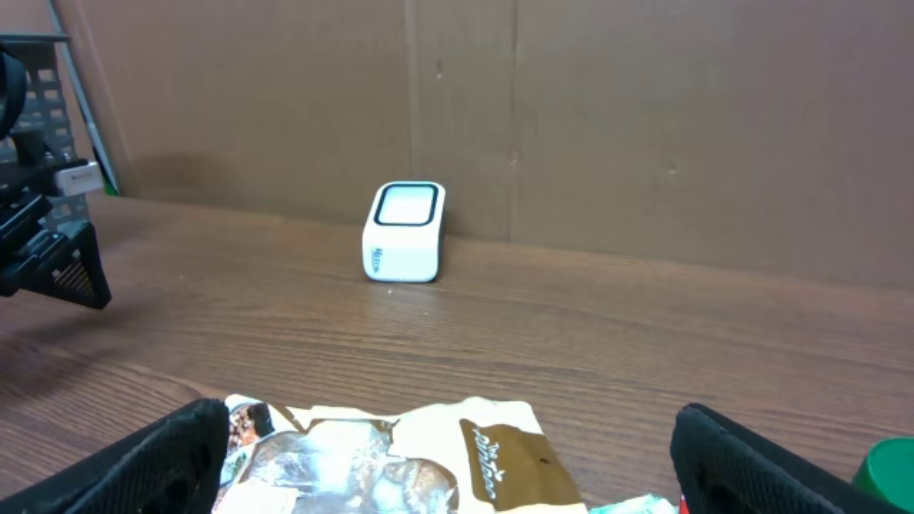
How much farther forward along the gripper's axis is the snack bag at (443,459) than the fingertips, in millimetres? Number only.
132
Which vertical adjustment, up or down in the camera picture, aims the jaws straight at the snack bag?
down
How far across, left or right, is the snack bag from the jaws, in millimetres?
7 left
